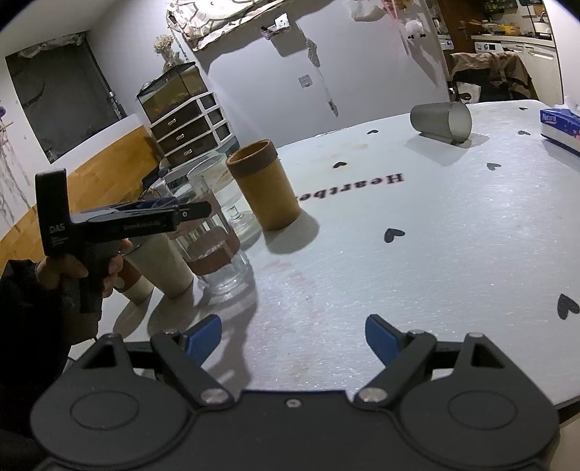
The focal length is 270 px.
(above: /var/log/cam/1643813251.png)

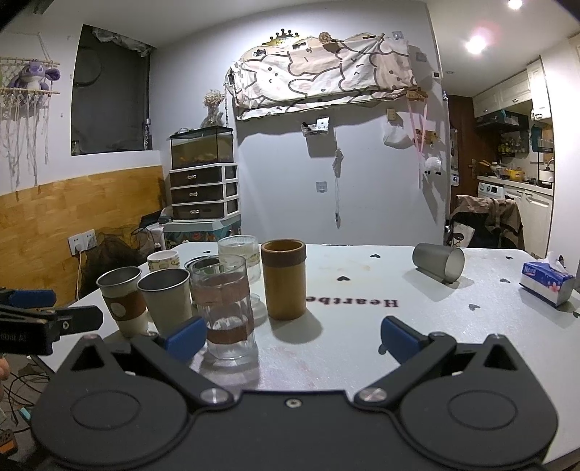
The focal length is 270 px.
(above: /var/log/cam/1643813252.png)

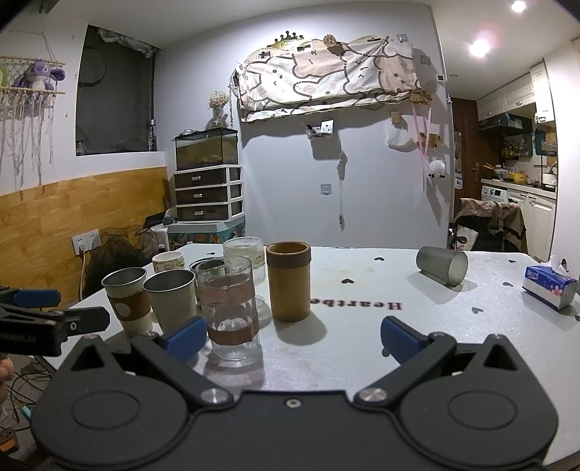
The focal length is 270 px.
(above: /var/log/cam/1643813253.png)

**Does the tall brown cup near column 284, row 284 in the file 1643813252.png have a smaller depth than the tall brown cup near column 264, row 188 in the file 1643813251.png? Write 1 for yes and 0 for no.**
0

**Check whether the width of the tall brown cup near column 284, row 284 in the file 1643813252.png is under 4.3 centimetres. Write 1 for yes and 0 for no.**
0

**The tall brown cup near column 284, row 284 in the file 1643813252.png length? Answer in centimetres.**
13.6 centimetres

